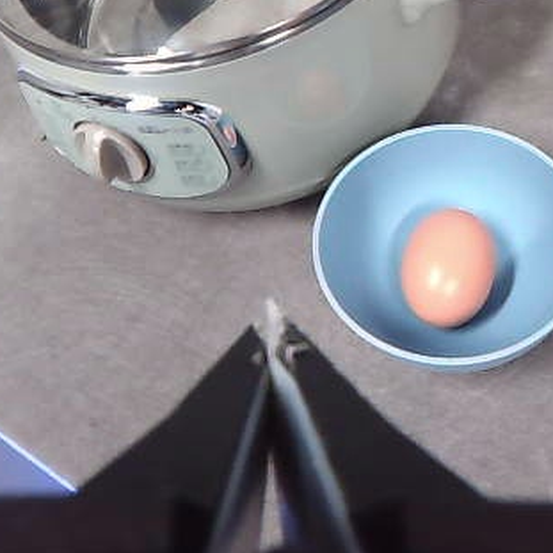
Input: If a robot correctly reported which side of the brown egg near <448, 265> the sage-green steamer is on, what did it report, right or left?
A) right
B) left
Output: B
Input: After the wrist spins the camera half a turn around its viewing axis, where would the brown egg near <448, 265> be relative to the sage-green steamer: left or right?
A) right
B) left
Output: B
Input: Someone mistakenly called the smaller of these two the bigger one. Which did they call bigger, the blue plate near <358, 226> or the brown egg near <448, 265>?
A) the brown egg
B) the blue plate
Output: A
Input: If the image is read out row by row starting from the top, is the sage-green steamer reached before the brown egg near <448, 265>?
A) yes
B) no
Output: A
